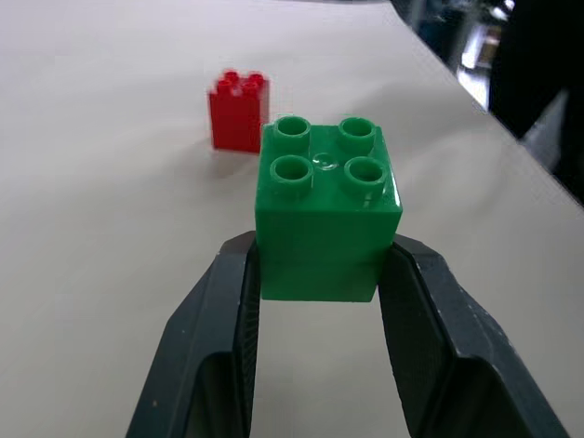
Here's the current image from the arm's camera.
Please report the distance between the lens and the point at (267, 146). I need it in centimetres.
Estimated at 9.7 cm.
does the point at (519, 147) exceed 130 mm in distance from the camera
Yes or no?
Yes.
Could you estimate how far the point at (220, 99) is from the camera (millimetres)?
232 mm from the camera.
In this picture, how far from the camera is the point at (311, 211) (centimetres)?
8.2 cm or so.
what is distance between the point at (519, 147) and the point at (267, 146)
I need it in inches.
Roughly 10.3 in in a straight line.
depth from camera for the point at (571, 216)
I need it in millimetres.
Looks like 215 mm.
